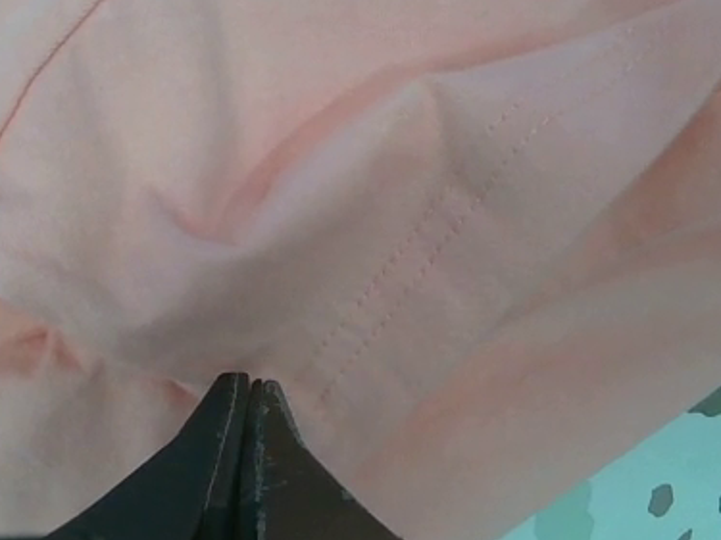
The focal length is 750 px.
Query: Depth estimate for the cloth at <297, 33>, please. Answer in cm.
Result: 15.0 centimetres.
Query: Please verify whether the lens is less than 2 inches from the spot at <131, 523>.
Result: No.
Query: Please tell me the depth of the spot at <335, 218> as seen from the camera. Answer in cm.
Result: 14.0 centimetres.
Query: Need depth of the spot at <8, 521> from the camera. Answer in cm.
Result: 15.2 centimetres.
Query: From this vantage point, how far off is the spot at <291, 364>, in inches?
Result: 6.0 inches.
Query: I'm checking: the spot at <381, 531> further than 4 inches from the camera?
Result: No.
